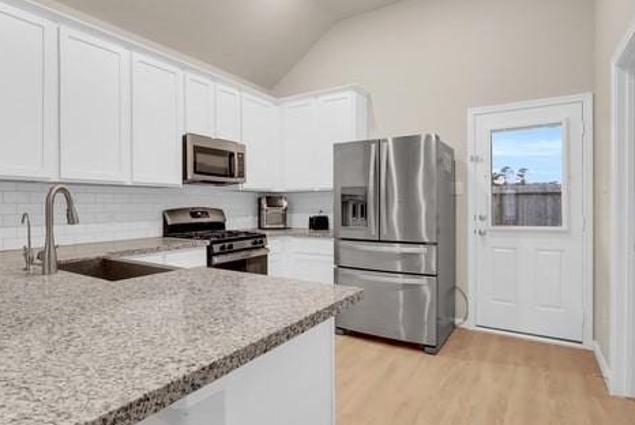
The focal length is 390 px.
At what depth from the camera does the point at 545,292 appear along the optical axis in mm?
3532

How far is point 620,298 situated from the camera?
251 cm

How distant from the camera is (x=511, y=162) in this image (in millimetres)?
3686

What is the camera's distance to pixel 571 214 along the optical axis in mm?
3459

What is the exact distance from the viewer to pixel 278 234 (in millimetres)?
3830

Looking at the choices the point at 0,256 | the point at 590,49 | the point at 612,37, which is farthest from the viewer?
the point at 590,49

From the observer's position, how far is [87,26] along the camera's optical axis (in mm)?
2453

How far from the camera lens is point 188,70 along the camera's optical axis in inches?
127

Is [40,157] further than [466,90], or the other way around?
[466,90]

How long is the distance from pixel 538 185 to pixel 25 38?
3945 mm

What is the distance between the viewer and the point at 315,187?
13.7 ft

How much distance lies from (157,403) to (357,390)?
7.35 ft

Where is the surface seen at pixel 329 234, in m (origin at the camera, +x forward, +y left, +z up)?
(3.83, -0.10, -0.22)

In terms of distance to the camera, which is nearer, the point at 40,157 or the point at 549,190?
the point at 40,157

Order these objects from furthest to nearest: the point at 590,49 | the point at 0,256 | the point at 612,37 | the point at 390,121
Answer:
the point at 390,121
the point at 590,49
the point at 612,37
the point at 0,256

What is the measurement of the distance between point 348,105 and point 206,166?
5.24 ft

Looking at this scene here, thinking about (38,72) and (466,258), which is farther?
(466,258)

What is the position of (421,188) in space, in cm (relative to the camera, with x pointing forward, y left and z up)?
(321, -81, 19)

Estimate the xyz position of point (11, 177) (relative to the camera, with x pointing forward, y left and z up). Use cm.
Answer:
(207, 175, 20)

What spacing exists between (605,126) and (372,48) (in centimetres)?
226

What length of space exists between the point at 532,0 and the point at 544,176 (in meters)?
1.51

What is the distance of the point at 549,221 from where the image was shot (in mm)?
3547

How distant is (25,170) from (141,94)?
3.37 feet
